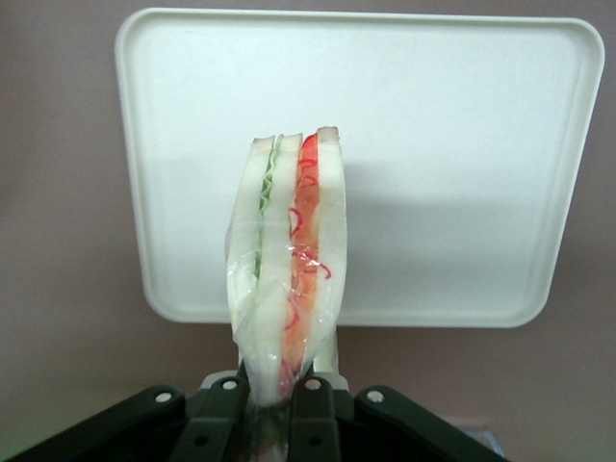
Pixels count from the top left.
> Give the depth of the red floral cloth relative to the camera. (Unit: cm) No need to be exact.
I don't see any red floral cloth in this image.
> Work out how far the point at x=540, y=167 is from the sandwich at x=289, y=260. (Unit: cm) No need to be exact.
28 cm
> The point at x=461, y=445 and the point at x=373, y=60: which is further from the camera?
Farther: the point at x=373, y=60
